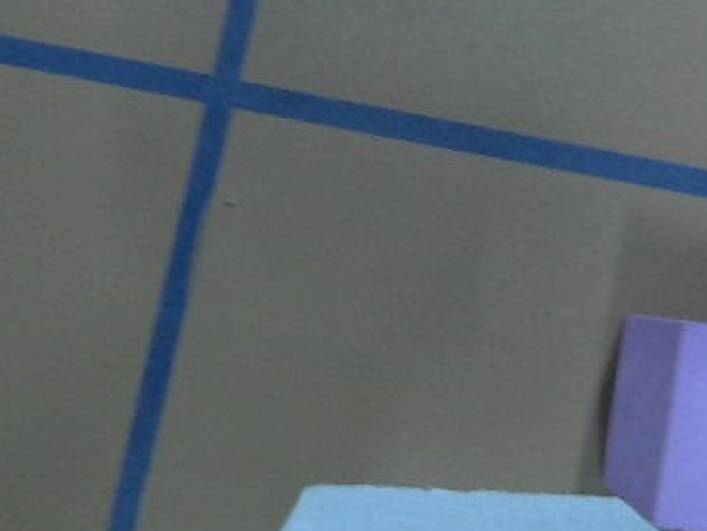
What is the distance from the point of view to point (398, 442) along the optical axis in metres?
0.310

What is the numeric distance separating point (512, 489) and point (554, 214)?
0.319 feet

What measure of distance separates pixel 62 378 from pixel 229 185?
0.089m

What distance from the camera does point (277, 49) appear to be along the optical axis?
0.314 meters

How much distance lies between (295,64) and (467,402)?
132 mm

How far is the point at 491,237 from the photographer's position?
0.311 meters

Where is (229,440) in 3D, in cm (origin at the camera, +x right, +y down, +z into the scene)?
(-4.3, 6.1, 31.1)

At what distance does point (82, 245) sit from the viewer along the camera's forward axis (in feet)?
1.029

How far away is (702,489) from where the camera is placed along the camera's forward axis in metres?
0.248

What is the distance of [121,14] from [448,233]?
13.7 cm

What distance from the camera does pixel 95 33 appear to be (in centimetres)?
31.5

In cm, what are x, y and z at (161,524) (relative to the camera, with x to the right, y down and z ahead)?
(-6.7, 9.0, 31.1)

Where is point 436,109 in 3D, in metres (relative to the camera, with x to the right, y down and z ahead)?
(0.029, -0.055, 0.313)

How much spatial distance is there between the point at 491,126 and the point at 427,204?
0.035m

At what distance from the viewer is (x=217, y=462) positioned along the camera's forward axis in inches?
12.26

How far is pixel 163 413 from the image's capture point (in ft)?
1.024

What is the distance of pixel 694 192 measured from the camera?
12.23 inches

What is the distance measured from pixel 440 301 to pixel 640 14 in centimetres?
12.3
